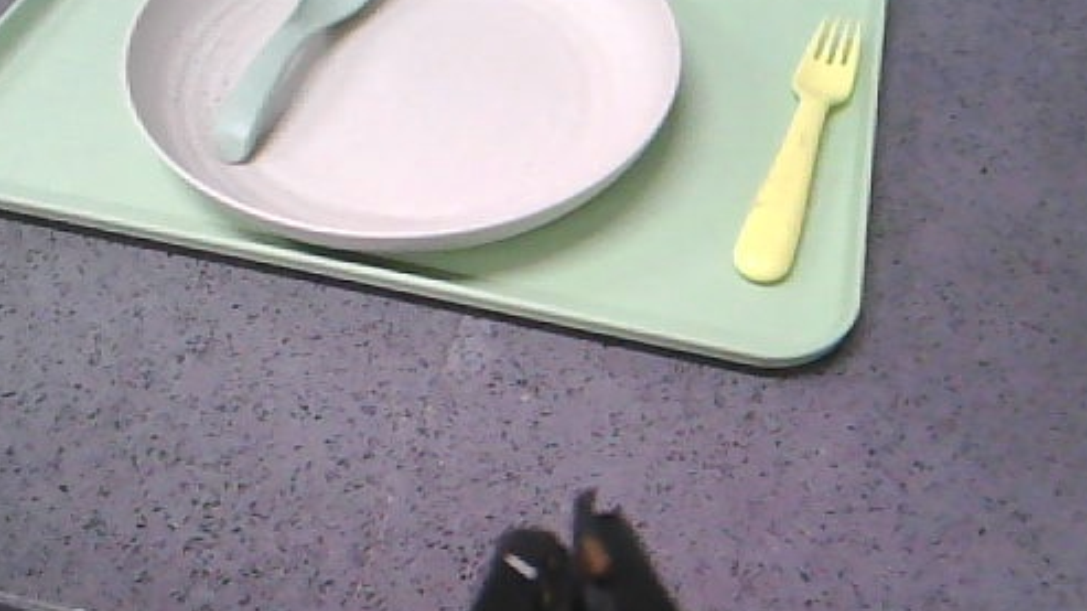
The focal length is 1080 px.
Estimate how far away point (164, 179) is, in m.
0.43
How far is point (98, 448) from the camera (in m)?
0.36
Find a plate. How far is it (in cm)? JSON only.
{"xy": [503, 78], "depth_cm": 47.3}
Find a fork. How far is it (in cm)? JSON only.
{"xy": [768, 239], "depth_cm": 41.2}
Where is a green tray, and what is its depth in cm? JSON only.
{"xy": [29, 129], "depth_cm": 44.8}
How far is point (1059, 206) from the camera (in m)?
0.44
